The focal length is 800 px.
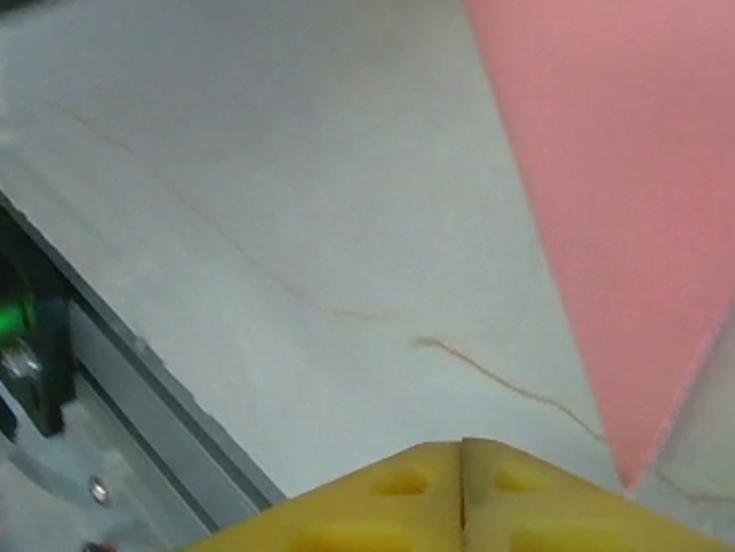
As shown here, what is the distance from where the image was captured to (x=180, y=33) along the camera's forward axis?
159 millimetres

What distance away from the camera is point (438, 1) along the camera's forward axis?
0.103m

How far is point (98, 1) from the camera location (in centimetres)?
18.3

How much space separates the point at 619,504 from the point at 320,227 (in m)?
0.079

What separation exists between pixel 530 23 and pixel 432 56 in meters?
0.018

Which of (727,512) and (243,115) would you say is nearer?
(727,512)

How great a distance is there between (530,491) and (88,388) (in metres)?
0.228

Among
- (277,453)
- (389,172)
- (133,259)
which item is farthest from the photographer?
(133,259)

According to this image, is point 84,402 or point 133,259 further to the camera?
point 84,402

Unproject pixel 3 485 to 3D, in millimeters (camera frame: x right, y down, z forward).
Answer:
(-176, 101, 420)

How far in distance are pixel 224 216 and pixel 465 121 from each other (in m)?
0.075

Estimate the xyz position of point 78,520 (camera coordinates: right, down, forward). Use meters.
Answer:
(-0.110, 0.093, 0.331)

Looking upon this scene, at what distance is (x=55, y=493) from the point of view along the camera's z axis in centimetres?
34.8

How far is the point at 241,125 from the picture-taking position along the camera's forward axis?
152 mm

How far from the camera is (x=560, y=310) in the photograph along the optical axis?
0.341 feet

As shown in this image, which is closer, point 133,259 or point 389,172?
point 389,172

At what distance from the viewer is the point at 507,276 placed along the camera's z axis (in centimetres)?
11.0

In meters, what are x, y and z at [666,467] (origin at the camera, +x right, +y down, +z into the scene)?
(0.037, 0.024, 0.098)

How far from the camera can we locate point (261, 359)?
0.174 m

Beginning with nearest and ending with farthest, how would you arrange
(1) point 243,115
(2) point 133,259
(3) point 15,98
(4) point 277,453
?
(1) point 243,115 → (4) point 277,453 → (2) point 133,259 → (3) point 15,98

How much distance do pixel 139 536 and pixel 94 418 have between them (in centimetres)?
4.1

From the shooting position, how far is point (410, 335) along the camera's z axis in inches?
5.15

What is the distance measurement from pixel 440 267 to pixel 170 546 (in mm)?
172
